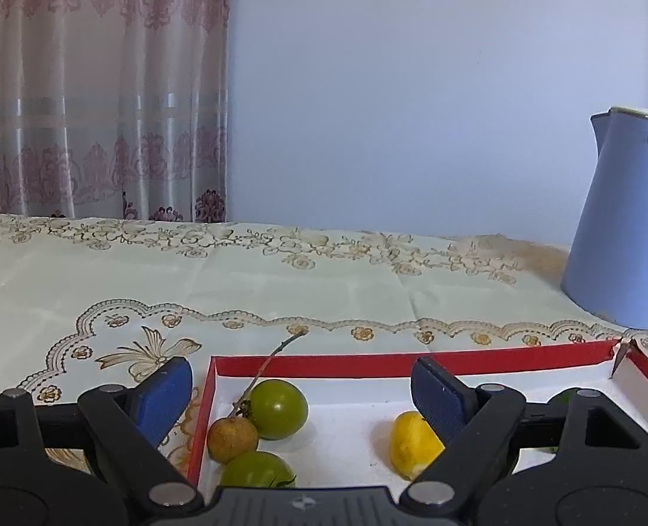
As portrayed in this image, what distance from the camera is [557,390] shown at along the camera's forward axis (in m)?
0.290

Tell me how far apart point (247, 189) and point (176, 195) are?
0.705 ft

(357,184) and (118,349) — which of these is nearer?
(118,349)

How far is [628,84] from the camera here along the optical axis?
2.571 ft

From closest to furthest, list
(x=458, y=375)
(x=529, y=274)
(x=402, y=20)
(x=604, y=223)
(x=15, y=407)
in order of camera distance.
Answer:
(x=15, y=407) < (x=458, y=375) < (x=604, y=223) < (x=529, y=274) < (x=402, y=20)

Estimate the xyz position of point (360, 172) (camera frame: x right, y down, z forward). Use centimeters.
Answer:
(10.0, -24.6, 118.6)

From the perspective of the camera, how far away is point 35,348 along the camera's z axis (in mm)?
286

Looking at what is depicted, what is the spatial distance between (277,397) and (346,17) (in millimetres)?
1096

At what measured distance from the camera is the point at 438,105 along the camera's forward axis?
1.062m

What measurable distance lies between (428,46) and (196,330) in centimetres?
98.1

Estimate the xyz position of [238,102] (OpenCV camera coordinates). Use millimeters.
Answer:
(-246, -469, 1220)

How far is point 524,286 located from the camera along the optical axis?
18.92 inches

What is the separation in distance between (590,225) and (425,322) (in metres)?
0.237

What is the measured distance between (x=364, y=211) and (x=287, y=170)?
9.86 inches

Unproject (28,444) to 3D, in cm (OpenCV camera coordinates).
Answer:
(-5.6, 3.5, 6.5)

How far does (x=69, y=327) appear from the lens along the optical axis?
12.65 inches

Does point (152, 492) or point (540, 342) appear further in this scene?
point (540, 342)

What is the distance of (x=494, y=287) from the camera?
467 mm

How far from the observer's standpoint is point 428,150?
1112 millimetres

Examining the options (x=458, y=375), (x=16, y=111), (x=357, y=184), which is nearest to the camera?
(x=458, y=375)

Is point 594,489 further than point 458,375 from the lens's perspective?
No

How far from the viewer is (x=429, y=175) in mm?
1134

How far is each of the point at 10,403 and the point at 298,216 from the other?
47.85 inches
